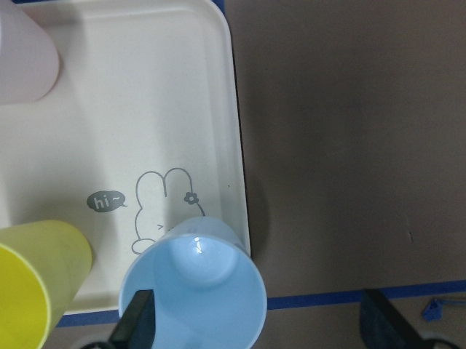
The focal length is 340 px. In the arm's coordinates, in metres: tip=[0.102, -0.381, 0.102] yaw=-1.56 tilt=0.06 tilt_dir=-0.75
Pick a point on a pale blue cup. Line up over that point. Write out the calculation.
Pale blue cup: pixel (193, 291)
Spot straight below the gripper: (257, 283)
Error right in the picture ≈ -0.040 m
Error up in the picture ≈ -0.033 m
Picture right, in the arm's axes = (cos(yaw), sin(yaw)) = (cos(-1.56), sin(-1.56)) = (0.011, -1.000)
Picture up, in the arm's axes = (-sin(yaw), cos(yaw)) = (1.000, 0.011)
Move = error right · picture right + error up · picture up = -0.040 · (0.011, -1.000) + (-0.033) · (1.000, 0.011) = (-0.033, 0.040) m
New position = tip + move = (0.102, -0.381) + (-0.033, 0.040) = (0.069, -0.341) m
Length of the move = √((-0.033)² + 0.040²) = 0.052 m
Lined up before the move (within 0.02 m)? 0.052 ≥ 0.02, so no
